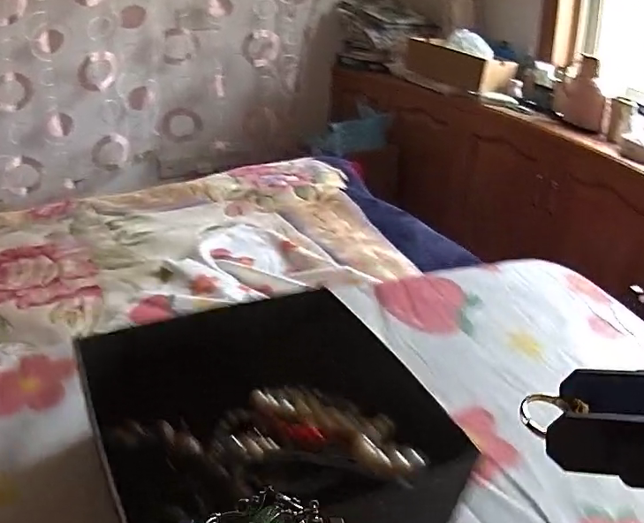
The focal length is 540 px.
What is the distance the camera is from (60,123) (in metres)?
1.768

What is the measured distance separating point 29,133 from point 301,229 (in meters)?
1.201

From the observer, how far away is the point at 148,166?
202.9 centimetres

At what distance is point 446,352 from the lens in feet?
1.105

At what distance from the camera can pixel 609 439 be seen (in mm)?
123

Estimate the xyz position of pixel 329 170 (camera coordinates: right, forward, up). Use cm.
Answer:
(2.4, 142.5, 24.2)

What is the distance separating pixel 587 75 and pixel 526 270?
1.374m

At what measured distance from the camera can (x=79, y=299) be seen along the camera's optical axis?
85.2cm

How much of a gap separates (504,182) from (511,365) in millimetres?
1389

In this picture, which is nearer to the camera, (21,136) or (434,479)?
(434,479)

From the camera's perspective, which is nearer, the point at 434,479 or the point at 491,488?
the point at 434,479

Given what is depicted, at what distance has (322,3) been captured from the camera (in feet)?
6.826

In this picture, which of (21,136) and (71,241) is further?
(21,136)

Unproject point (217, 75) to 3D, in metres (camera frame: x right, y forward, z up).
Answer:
(-0.374, 1.993, 0.732)

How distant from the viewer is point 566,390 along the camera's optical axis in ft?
0.521

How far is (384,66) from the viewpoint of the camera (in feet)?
6.833

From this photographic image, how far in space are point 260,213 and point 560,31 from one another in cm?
140.6

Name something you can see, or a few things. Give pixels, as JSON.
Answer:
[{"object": "ring", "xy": [540, 411]}]
